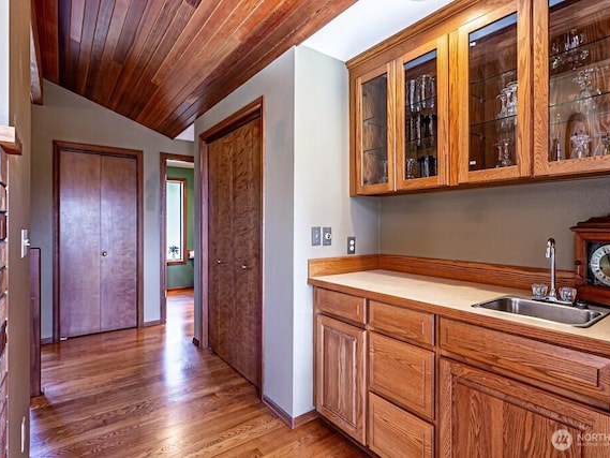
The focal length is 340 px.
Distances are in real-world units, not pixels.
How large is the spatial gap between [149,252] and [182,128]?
1562 mm

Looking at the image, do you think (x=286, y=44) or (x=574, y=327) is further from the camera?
(x=286, y=44)

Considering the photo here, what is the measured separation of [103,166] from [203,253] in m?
1.72

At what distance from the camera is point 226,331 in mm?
3015

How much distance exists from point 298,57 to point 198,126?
5.56 ft

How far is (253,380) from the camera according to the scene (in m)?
2.62

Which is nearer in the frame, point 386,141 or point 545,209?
point 545,209

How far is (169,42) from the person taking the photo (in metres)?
2.26

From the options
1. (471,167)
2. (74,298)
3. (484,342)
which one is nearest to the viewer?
(484,342)

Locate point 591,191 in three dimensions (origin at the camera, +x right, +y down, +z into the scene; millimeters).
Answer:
(1321, -173, 1515)

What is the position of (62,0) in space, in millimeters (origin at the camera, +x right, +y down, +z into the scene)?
(-1555, -1469, 2209)

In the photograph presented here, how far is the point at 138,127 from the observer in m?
4.10

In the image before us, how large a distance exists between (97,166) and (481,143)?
3958 mm

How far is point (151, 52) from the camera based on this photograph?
2.44 m

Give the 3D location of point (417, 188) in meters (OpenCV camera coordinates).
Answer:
(0.65, -0.23, 1.92)

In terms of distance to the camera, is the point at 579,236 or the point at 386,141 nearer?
the point at 579,236

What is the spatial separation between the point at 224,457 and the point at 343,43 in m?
2.48

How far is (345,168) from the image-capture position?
7.64 ft

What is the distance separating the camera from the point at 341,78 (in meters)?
2.30

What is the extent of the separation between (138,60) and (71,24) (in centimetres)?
45

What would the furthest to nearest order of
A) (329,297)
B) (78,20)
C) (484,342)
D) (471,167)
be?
1. (78,20)
2. (329,297)
3. (471,167)
4. (484,342)

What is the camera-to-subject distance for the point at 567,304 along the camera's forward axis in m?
1.40

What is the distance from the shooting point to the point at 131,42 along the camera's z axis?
2.40 m
